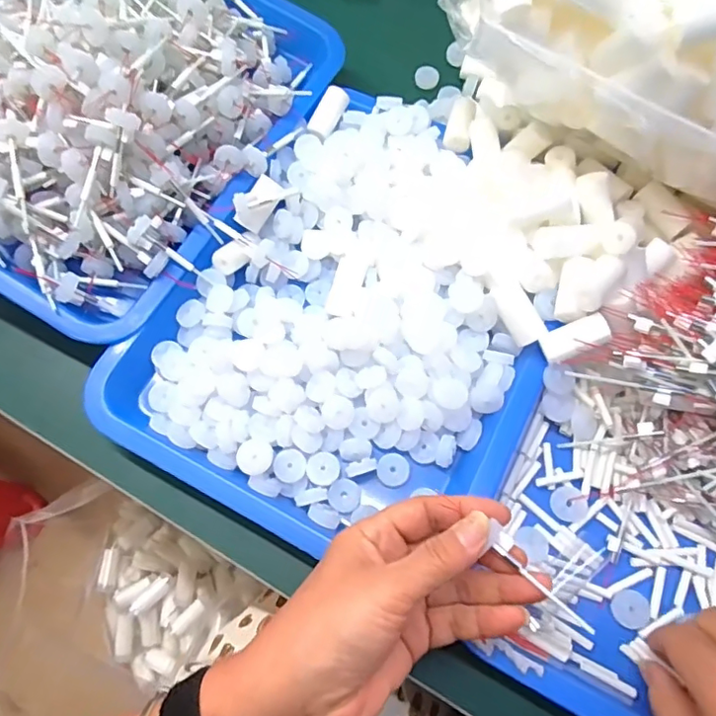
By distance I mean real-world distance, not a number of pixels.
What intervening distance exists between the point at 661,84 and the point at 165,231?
31.8 centimetres

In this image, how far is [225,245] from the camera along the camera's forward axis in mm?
394

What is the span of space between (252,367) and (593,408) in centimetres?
22.2

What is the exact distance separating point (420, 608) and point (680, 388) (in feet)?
0.628

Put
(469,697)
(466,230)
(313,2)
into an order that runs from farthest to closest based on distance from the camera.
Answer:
(313,2), (466,230), (469,697)

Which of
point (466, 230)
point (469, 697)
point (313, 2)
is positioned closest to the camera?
point (469, 697)

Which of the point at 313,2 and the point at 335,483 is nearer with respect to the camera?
the point at 335,483

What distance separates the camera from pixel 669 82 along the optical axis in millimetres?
297

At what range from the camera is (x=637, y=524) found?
34.2 cm

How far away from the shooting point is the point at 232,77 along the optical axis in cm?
38.8

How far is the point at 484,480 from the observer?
331 mm

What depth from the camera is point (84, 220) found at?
352 millimetres

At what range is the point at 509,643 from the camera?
0.972 feet

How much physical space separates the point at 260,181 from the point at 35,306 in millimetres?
175

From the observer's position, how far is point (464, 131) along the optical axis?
0.411 metres

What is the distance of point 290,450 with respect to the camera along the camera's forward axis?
0.349m

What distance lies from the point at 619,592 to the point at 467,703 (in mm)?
112

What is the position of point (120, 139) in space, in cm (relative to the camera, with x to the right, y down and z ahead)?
(-15.0, -13.8, 34.4)

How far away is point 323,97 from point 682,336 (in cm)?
31.3

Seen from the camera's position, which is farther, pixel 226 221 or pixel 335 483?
pixel 226 221

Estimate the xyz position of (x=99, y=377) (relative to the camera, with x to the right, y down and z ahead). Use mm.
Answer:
(-168, 13, 356)

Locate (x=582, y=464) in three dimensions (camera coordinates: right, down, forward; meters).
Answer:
(0.144, 0.068, 0.357)
